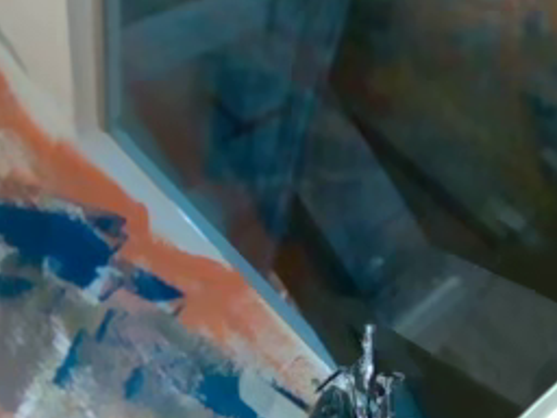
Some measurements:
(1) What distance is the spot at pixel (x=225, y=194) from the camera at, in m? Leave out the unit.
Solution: 1.397
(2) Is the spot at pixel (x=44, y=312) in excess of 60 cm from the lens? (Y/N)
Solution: Y
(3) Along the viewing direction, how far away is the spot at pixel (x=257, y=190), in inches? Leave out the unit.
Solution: 55.7
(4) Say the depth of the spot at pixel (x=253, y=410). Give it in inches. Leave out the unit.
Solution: 44.8
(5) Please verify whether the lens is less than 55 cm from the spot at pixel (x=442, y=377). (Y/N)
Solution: N
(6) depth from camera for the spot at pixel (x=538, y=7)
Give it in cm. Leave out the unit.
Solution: 197.5
